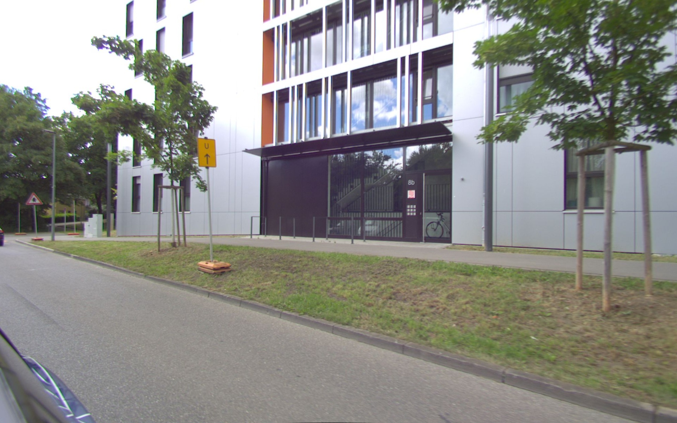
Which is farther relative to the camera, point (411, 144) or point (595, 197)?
point (411, 144)

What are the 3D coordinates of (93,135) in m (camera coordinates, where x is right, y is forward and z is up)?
(-35.22, 51.66, 10.66)

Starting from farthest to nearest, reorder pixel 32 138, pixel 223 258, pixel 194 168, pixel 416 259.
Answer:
pixel 32 138 → pixel 194 168 → pixel 223 258 → pixel 416 259

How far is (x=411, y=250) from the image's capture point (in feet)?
28.8

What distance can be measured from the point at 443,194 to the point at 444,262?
9.62 m

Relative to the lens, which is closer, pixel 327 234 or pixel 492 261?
pixel 492 261

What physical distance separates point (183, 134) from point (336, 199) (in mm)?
7275

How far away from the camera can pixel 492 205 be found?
30.0 ft

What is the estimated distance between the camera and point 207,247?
1028 centimetres

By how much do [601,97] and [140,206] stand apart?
23187mm

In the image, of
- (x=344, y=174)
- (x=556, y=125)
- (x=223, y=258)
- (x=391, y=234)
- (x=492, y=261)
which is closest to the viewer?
(x=556, y=125)

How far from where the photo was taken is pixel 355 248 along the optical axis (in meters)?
9.30

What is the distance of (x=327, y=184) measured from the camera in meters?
14.1

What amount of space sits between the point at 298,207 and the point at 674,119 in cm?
1192

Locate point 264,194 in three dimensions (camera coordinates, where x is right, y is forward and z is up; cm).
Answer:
(-309, 1585, 70)

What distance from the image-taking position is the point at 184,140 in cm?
1138

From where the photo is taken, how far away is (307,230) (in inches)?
571

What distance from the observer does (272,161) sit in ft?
51.4

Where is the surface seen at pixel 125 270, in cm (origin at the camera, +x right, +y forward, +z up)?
(-531, 899, -150)

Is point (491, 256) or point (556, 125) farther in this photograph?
point (491, 256)

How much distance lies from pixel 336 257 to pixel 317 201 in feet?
21.5

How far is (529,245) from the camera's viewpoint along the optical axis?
32.4 feet

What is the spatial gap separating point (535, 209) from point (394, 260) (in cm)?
512
